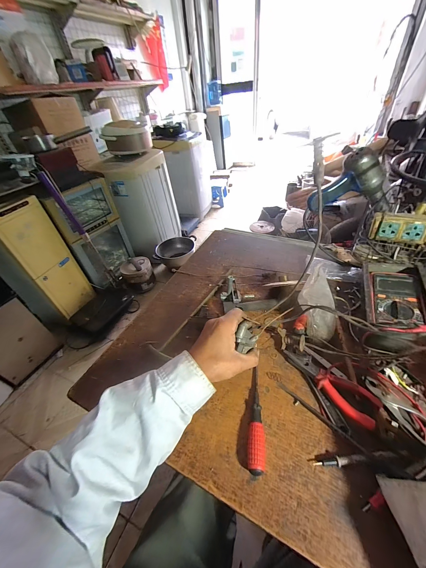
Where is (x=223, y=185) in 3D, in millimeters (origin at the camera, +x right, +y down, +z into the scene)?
(126, -1192, 2700)

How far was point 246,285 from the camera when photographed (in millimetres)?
546

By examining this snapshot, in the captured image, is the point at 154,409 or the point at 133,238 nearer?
the point at 154,409

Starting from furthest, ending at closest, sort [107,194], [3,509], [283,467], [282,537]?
[107,194], [283,467], [282,537], [3,509]

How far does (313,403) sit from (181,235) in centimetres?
190.7

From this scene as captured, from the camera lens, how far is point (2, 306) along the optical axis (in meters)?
1.047

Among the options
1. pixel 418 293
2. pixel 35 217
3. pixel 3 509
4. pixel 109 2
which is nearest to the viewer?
pixel 3 509

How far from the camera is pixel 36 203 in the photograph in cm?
103.1

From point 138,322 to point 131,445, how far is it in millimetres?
243

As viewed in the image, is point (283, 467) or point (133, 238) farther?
point (133, 238)

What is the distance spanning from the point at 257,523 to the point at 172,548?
303 millimetres

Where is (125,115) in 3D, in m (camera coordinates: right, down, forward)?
(-0.810, -1.562, 2.066)

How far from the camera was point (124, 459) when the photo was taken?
0.893ft

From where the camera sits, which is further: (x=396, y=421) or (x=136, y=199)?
(x=136, y=199)

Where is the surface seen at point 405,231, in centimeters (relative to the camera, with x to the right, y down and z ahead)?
(40.3, -11.0, 46.7)

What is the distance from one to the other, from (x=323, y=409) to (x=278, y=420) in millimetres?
71

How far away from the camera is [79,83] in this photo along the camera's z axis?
5.063 ft

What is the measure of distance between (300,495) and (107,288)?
5.084ft

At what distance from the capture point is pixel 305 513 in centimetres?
26.6

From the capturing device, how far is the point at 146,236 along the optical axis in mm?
1670

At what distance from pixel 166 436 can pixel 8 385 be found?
4.453 feet

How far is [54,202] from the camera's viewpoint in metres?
1.111

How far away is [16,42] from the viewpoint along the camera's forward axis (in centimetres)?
119.2
